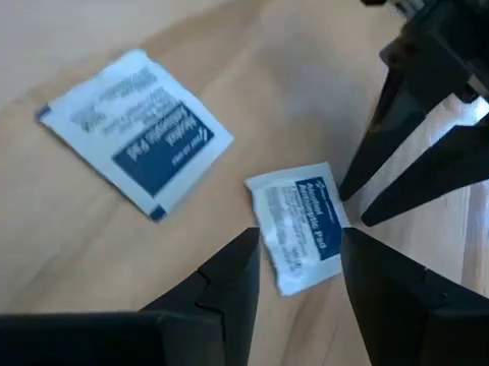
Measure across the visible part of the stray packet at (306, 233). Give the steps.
Real size ≈ 5.2 cm
Opposite edges: (286, 170), (321, 280)
Apparent size = √((321 - 286)² + (280 - 170)²) = 115 px
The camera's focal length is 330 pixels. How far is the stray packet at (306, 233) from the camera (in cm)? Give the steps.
Distance from the camera = focal length × real size / apparent size = 330 × 5.2 / 115 = 14.9 cm
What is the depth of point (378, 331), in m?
0.08
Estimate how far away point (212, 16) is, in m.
0.16
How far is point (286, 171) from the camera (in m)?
0.15
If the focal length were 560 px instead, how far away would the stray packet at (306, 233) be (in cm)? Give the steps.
Distance from the camera = focal length × real size / apparent size = 560 × 5.2 / 115 = 25.3 cm
